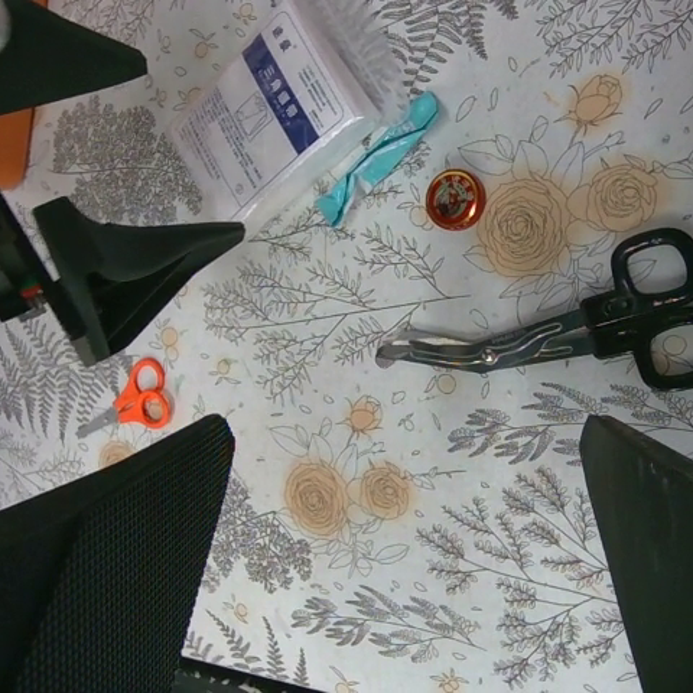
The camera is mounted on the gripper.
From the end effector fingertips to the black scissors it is 13 centimetres.
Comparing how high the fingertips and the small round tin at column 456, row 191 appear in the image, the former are lower.
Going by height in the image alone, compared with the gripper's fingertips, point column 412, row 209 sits higher.
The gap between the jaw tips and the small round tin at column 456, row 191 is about 15 centimetres.
